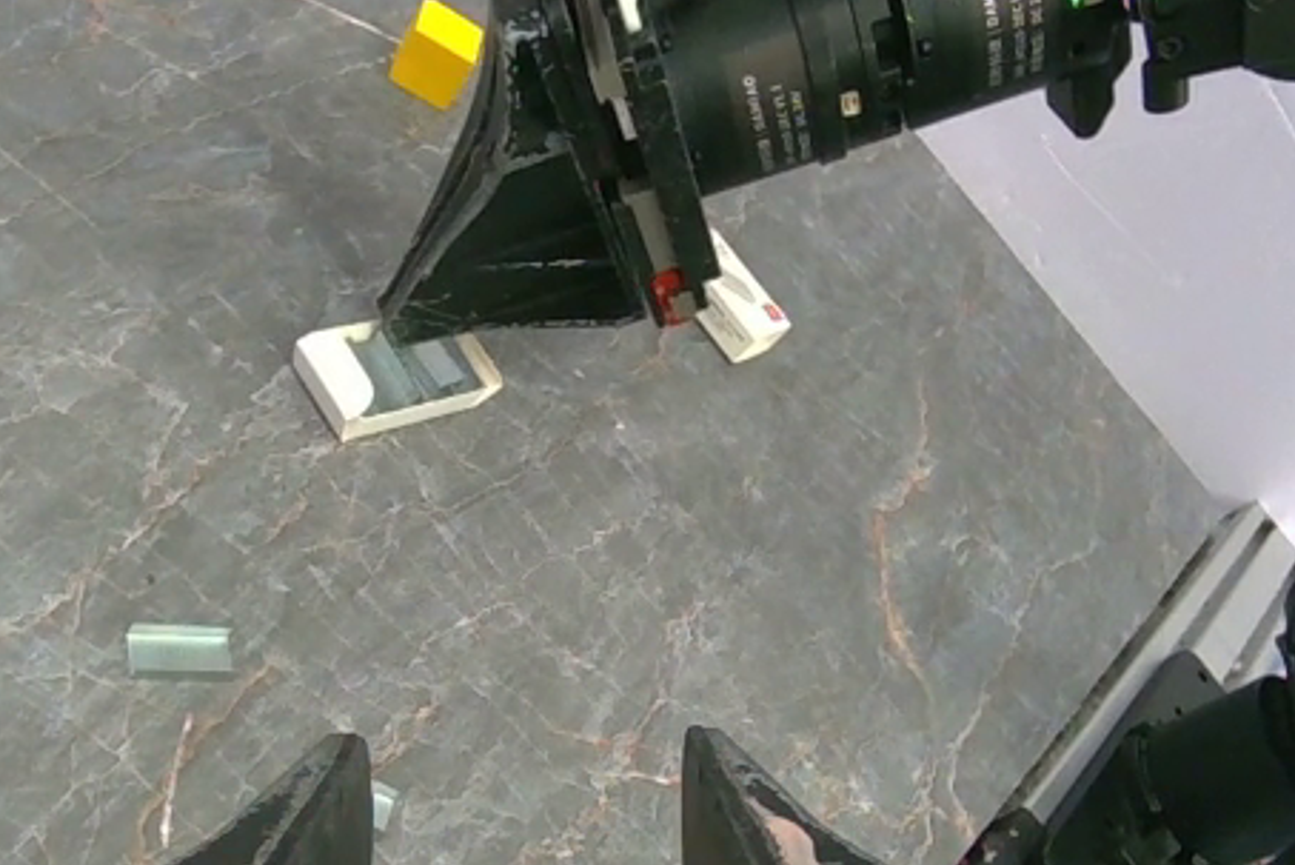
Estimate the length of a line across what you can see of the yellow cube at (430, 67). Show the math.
Physical size ≈ 3.3 cm
Edges: (415, 96), (458, 16)
Size in pixels = √((458 − 415)² + (96 − 16)²) = 91 px
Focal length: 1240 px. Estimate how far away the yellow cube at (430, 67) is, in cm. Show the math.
Depth = focal length × physical size ÷ size in pixels = 1240 × 3.3 ÷ 91 = 45.0 cm
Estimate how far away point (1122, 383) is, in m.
0.73
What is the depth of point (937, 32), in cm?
28.5
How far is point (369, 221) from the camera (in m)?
0.43
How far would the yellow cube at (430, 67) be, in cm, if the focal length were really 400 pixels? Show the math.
Depth = focal length × physical size ÷ size in pixels = 400 × 3.3 ÷ 91 = 14.5 cm
